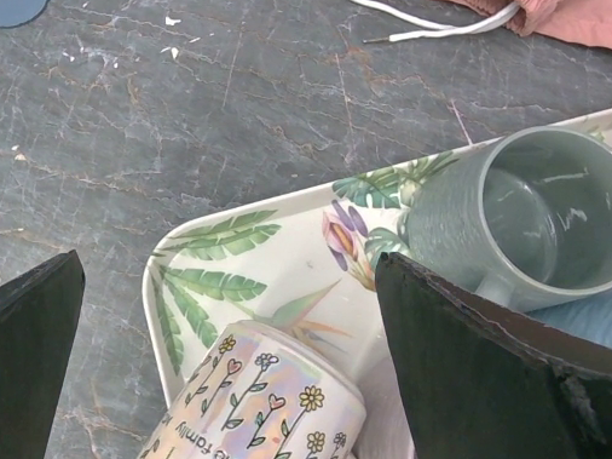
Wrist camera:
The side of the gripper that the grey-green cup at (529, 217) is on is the right.
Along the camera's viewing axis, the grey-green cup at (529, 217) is 33.6 cm out.
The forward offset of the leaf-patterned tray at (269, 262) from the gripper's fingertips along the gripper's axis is 10.3 cm.
